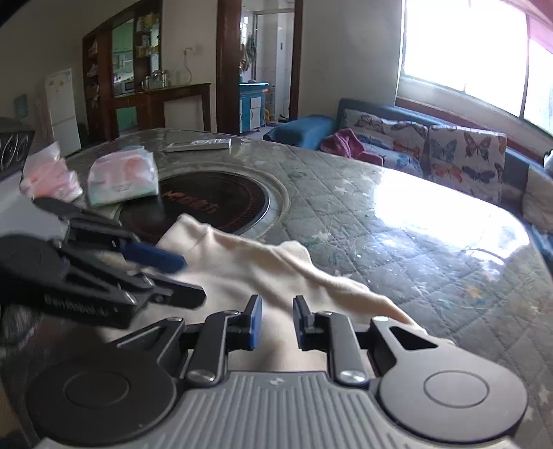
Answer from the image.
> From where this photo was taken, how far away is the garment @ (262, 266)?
It's 22.5 centimeters away.
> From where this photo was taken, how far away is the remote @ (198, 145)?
It's 56.7 centimeters away.
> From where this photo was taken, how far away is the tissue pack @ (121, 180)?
It's 34.7 centimeters away.
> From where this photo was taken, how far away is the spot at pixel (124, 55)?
It's 308.9 centimeters away.
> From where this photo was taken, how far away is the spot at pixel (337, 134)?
It's 147.8 centimeters away.
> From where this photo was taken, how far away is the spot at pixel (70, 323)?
It's 17.5 centimeters away.
